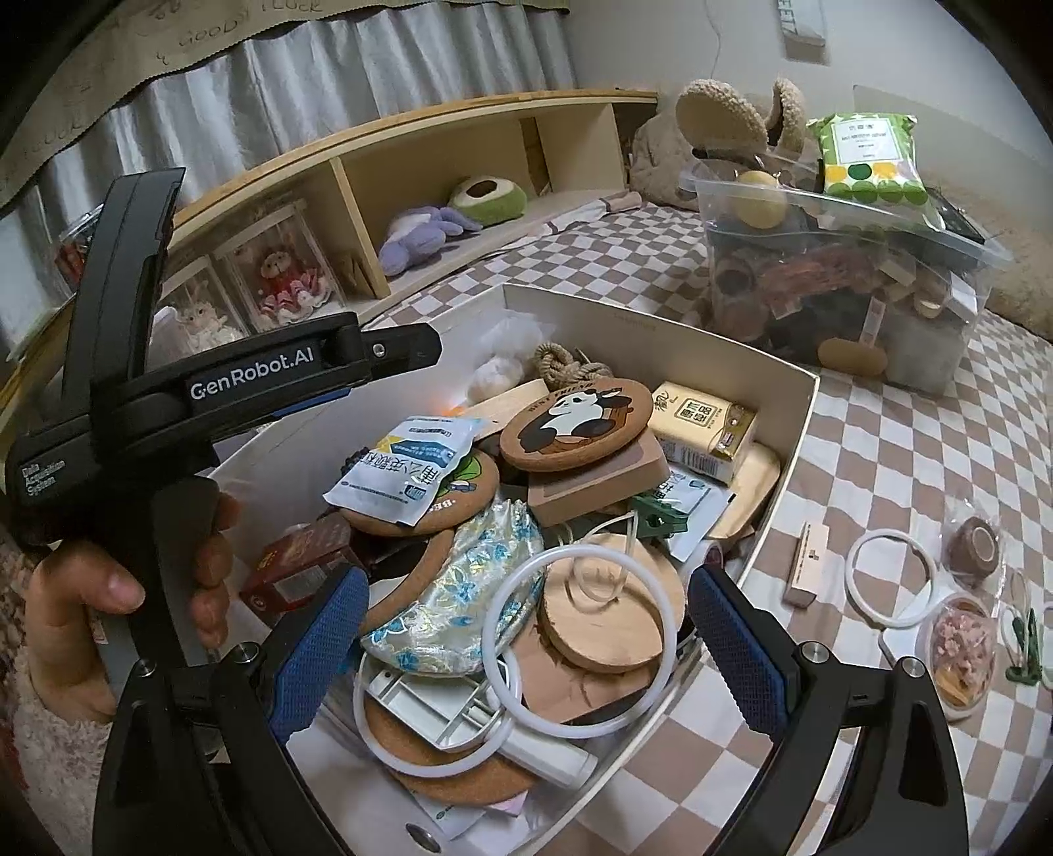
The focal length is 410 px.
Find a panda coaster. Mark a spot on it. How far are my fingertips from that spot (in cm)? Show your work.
Where the fingertips would meet: pixel (533, 565), depth ≈ 12.9 cm
Panda coaster: pixel (583, 423), depth ≈ 22.8 cm
Ahead = object depth - fingertip depth = 22.8 - 12.9 = 9.9 cm
Right of the fingertips ≈ 2.9 cm
Down from the fingertips ≈ -5.3 cm
Straight-line distance = √(ahead² + right² + down²) = √(9.9² + 2.9² + (-5.3)²) = 11.6 cm
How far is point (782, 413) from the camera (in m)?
0.219
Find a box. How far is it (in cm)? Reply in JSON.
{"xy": [280, 473], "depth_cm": 23.7}
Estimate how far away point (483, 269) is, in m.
0.628
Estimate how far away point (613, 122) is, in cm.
72.3
